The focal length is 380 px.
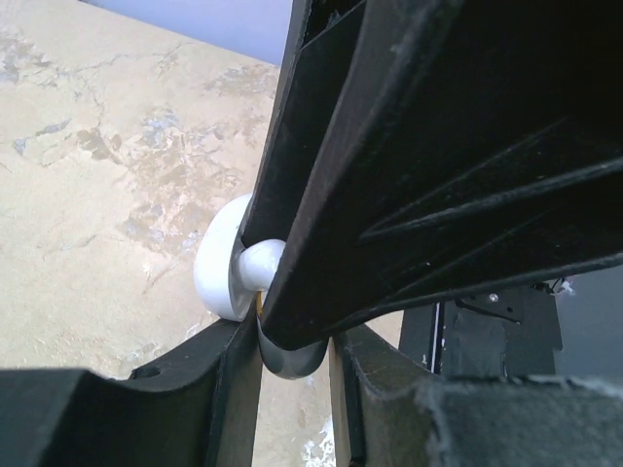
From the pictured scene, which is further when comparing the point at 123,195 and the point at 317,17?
the point at 123,195

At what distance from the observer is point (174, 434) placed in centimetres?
5.2

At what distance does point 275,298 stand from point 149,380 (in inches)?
1.15

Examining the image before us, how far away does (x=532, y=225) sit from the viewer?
0.222ft

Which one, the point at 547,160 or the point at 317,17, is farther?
the point at 317,17

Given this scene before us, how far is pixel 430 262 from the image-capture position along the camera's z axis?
0.08 metres

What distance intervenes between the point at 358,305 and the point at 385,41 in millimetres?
55

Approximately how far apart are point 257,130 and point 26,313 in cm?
32.5

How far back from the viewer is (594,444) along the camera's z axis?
0.03 m

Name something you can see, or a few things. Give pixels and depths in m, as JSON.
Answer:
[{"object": "white charging case", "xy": [216, 270], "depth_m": 0.100}, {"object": "white earbud", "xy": [261, 266], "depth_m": 0.103}]

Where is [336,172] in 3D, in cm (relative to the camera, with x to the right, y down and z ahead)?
(0.3, -1.0, 6.0)

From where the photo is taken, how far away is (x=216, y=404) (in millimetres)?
67

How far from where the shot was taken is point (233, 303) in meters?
0.10

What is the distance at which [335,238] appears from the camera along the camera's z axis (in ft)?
0.23

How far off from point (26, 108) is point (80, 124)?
0.217ft

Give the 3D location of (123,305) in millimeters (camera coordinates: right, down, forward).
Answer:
(-170, 60, 329)

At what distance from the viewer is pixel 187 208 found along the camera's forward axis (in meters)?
0.41

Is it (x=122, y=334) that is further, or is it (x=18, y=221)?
(x=18, y=221)
